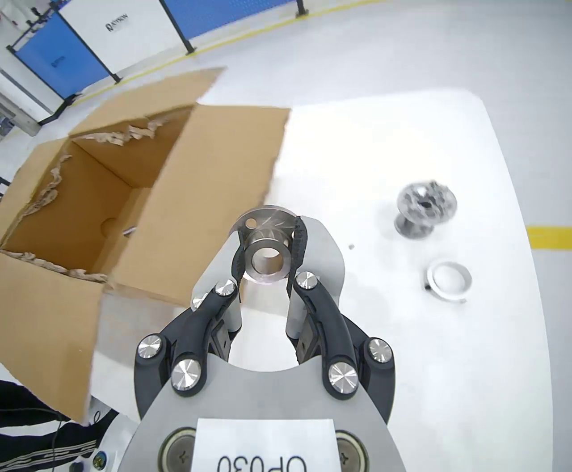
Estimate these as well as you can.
viewer distance to the metal spool at <422, 208> = 0.23 m.
viewer distance to the open cardboard box at <133, 147> = 0.36 m.
viewer distance to the surface at <195, 53> = 2.50 m.
viewer distance to the surface at <182, 18> = 2.26 m.
viewer distance to the surface at <284, 100> = 1.52 m.
viewer distance to the surface at <307, 11> = 2.03 m.
